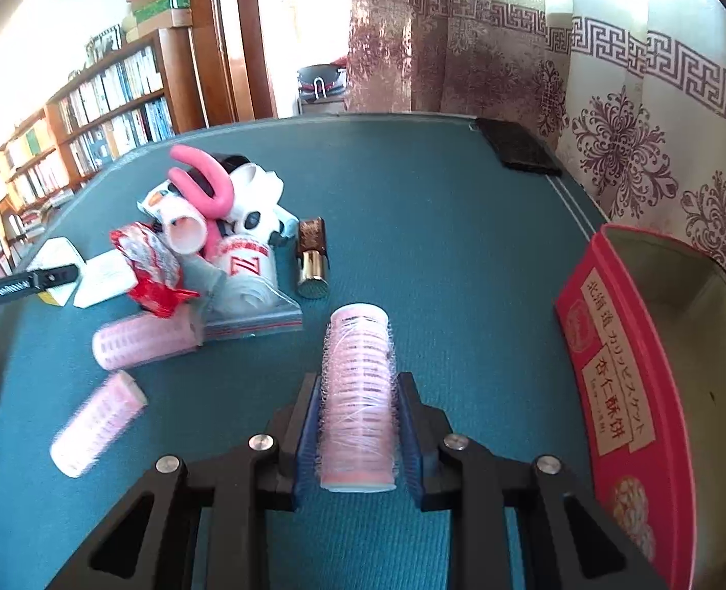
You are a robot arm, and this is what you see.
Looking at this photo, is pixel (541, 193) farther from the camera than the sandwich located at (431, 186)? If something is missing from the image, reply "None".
None
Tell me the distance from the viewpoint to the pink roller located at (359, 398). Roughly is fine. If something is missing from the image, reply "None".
roughly 10 centimeters
